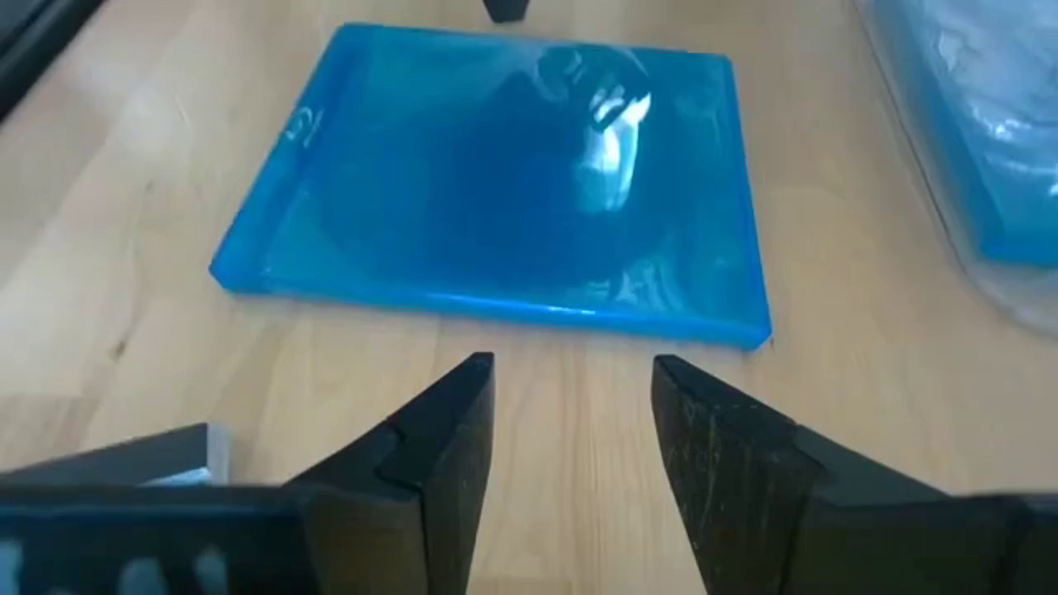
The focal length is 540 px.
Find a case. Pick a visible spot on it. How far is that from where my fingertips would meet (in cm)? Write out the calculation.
Where the fingertips would meet: pixel (582, 389), depth: about 10.9 cm
Case: pixel (496, 184), depth: about 19.9 cm
Ahead = object depth - fingertip depth = 19.9 - 10.9 = 9.0 cm
Right of the fingertips: about -2.3 cm
Down from the fingertips: about -6.1 cm
Total distance = sqrt(ahead^2 + right^2 + down^2) = sqrt(9.0^2 + (-2.3)^2 + (-6.1)^2) = 11.1 cm
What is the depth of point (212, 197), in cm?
20.2
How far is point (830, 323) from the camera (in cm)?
17.4
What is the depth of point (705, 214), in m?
0.193
